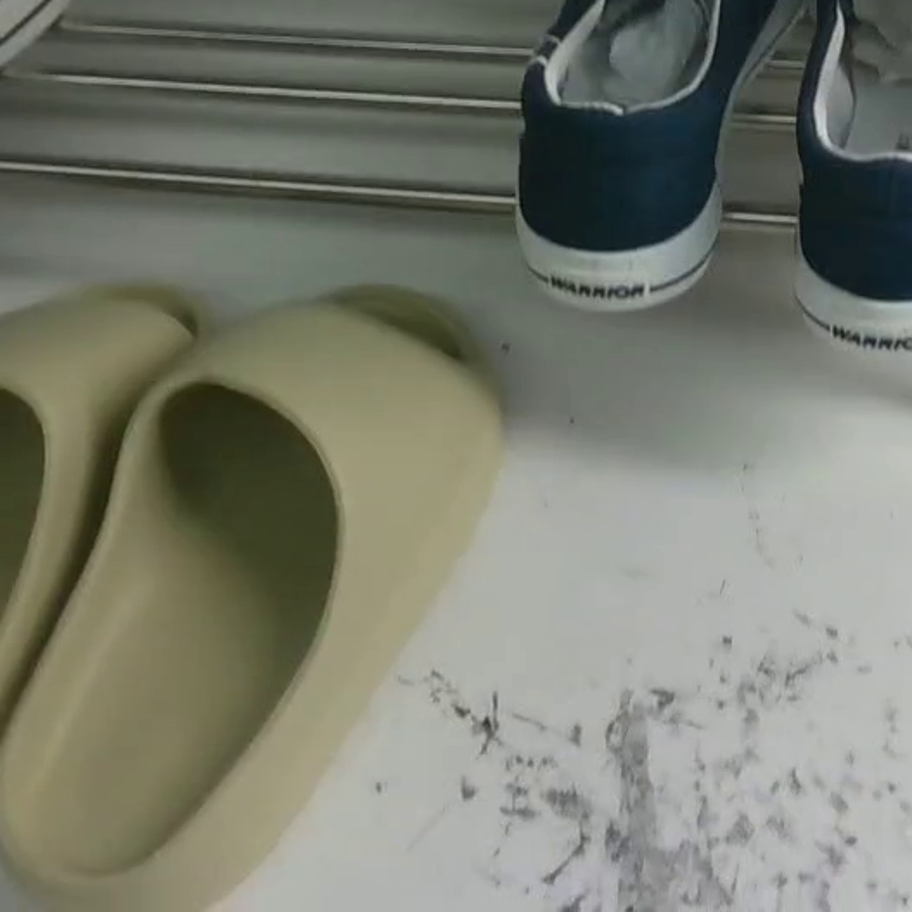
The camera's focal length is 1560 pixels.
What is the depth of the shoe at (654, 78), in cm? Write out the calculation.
True size ~ 6.7 cm
Edges: (546, 38), (731, 107)
Size in pixels = sqrt((731 - 546)**2 + (107 - 38)**2) = 197 px
Depth = focal length * true size / size in pixels = 1560 * 6.7 / 197 = 53.1 cm
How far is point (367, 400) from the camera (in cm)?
52.2
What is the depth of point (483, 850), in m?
0.47
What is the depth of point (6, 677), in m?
0.49
